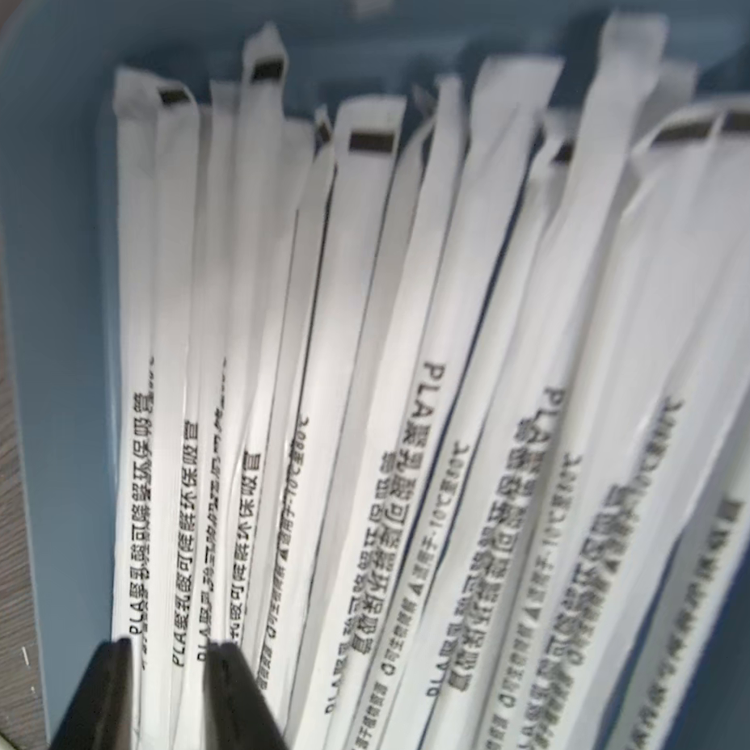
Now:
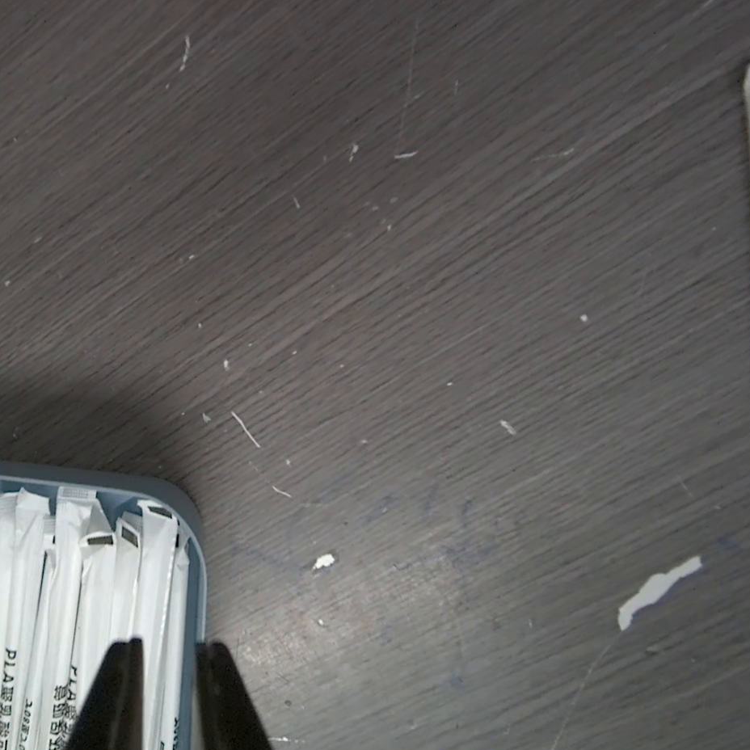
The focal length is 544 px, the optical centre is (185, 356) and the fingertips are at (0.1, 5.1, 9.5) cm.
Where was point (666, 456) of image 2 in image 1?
out of view
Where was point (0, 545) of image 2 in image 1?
[428, 182]
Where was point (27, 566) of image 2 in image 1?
[486, 212]
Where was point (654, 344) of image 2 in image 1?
out of view
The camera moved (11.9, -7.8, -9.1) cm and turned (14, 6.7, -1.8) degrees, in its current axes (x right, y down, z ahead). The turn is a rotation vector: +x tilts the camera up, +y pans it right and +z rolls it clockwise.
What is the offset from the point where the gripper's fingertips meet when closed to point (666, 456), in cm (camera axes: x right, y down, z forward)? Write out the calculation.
Same point in image 1: out of view, so can't triangulate
Depth ≈ 18.4 cm
Right of the camera ≈ 16.4 cm
Down from the camera ≈ 3.2 cm
From the fingertips = (right, down, depth) - fingertips = (16.4, 3.2, 18.4) - (0.1, 5.1, 9.5) = (16.3, -1.9, 8.9) cm
Between the fingers? no
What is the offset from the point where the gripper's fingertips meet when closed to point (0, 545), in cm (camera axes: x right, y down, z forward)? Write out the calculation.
Same point in image 1: (428, 182)
Lens distortion: small
Corrected for the turn = (428, 182) rotated by (-14, -6.7, 1.8) degrees = (349, 331)
Disparity in x = 349 - 0 = 349 px
Pixels from centre = 349 - 185 = 164 px
Depth = (focal length × move right - pixels from centre × move ahead) / disparity = (544 × 11.9 - 164 × (-9.1)) / 349 = (6473.6 - (-1492.4)) / 349 = 7966 / 349 = 22.8 cm
Right of the camera ≈ -7.7 cm
Down from the camera ≈ 7.4 cm
From the fingertips = (right, down, depth) - fingertips = (-7.7, 7.4, 22.8) - (0.1, 5.1, 9.5) = (-7.8, 2.3, 13.3) cm
Between the fingers? no
